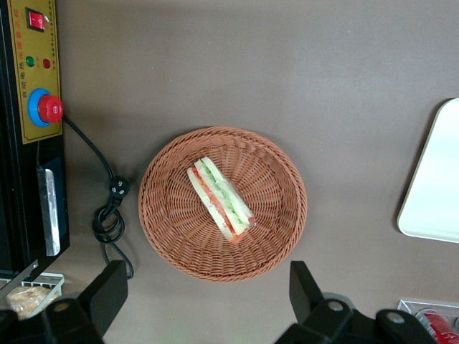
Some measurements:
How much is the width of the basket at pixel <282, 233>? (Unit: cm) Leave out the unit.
28.9
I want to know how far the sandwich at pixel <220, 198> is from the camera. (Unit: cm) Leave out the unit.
43.4
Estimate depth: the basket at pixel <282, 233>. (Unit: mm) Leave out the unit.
517
